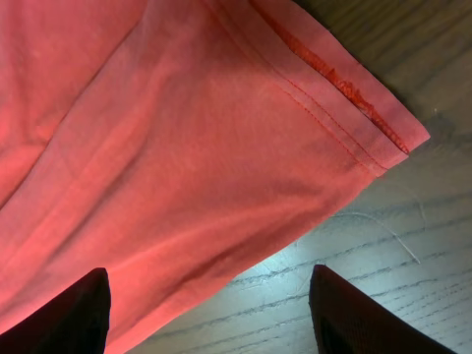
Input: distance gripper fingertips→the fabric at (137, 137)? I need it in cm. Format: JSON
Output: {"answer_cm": 14.2}
